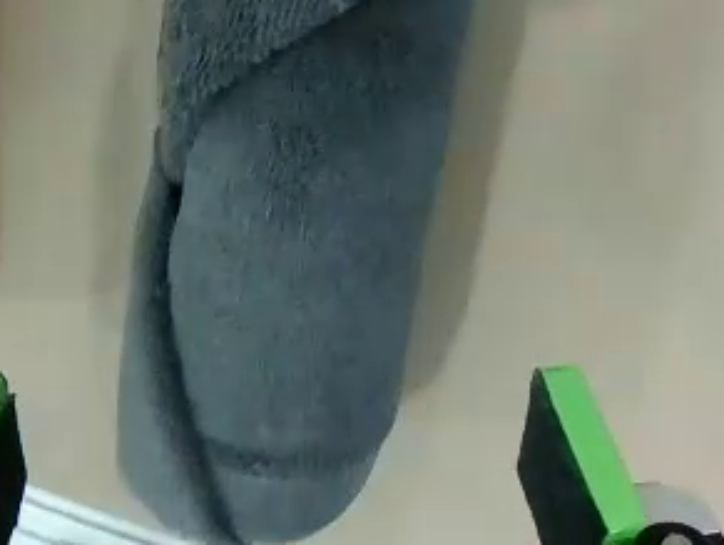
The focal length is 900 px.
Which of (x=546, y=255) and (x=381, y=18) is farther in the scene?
(x=546, y=255)

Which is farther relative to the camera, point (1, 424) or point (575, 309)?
point (575, 309)

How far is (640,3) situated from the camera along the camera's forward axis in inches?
9.74

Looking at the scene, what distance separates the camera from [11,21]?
0.29 meters

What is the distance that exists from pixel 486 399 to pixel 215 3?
16.8 cm

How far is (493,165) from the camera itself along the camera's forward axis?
0.28 meters

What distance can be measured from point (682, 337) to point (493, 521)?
3.81 inches

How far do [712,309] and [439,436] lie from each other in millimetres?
103

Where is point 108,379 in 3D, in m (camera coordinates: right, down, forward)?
(-0.096, 0.042, 0.334)

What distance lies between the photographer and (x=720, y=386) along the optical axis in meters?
0.29

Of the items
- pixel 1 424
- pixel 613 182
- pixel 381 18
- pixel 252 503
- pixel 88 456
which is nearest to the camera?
pixel 1 424

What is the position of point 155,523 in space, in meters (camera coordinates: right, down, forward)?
(-0.083, 0.105, 0.357)

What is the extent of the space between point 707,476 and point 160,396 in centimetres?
18.9

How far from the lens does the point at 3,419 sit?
0.13 m

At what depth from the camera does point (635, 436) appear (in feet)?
0.98

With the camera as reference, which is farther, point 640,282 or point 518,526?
point 518,526

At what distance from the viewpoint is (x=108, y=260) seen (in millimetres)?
315

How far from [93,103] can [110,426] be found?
128 mm

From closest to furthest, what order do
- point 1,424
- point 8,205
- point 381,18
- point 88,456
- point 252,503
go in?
point 1,424 → point 381,18 → point 252,503 → point 8,205 → point 88,456

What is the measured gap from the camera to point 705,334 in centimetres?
28.0

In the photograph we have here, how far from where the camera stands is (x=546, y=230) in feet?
0.91

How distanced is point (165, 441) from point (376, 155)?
0.321 feet

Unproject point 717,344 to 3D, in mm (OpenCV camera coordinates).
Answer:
(116, 25, 281)
